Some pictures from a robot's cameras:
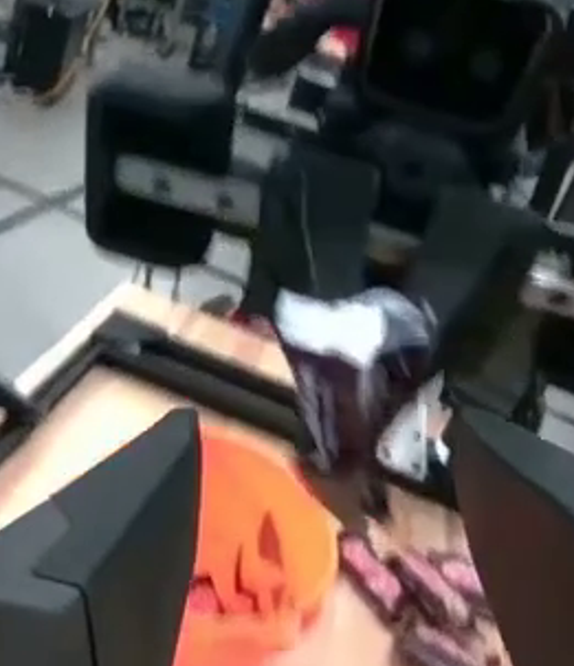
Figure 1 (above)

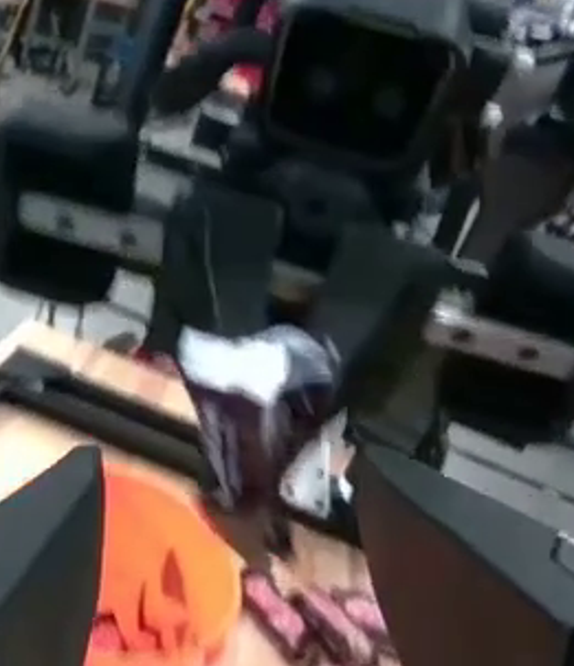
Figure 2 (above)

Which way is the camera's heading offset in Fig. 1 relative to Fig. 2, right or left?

left

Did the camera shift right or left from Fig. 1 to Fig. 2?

right

